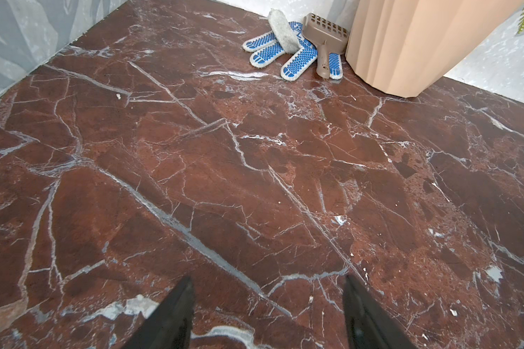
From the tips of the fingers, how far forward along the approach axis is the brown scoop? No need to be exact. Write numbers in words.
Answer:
Thirty-nine centimetres
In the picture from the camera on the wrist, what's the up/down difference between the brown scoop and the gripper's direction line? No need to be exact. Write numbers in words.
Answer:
Up by eight centimetres
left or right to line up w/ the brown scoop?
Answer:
Right
